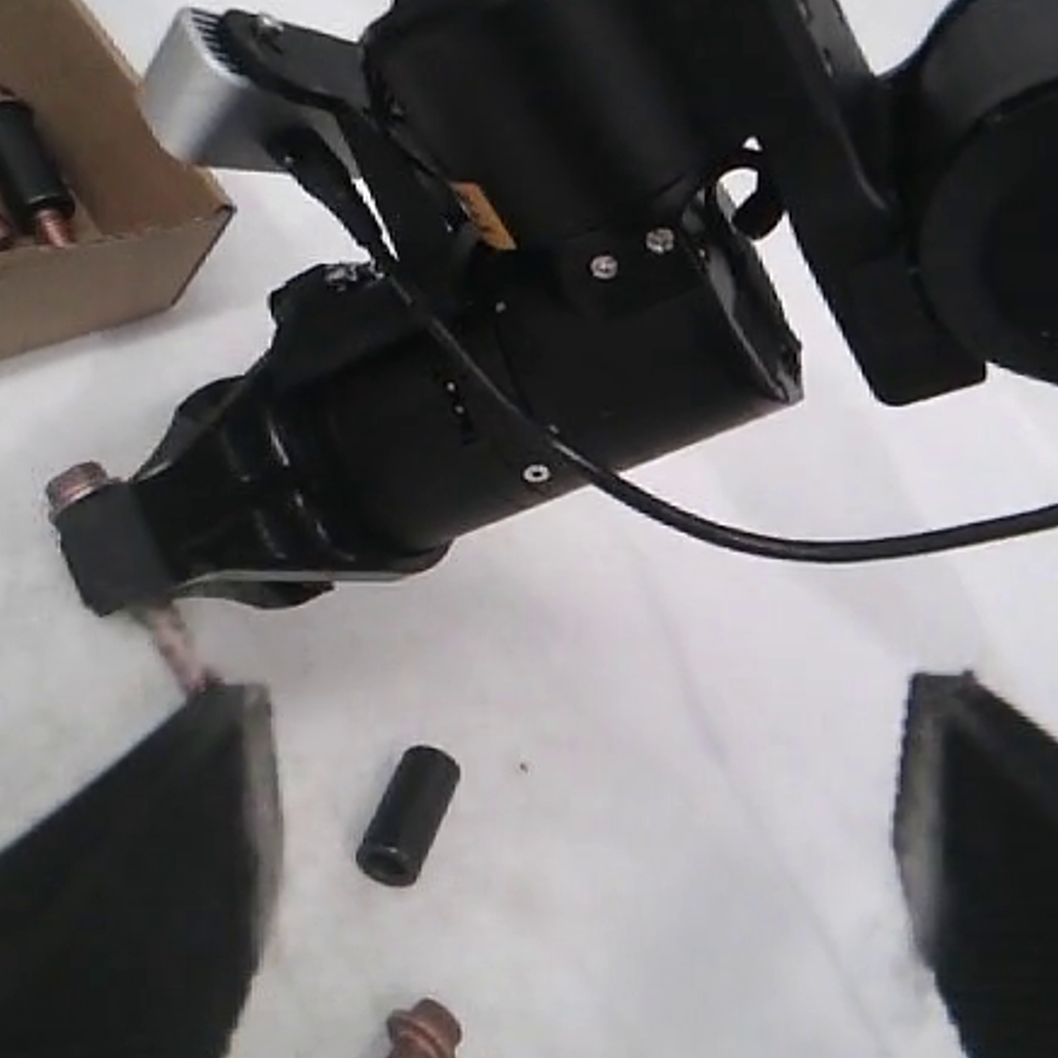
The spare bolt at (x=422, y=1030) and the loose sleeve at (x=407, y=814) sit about 5 centimeters from each other.
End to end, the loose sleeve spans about 4 centimeters.
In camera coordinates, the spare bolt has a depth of 28 centimeters.
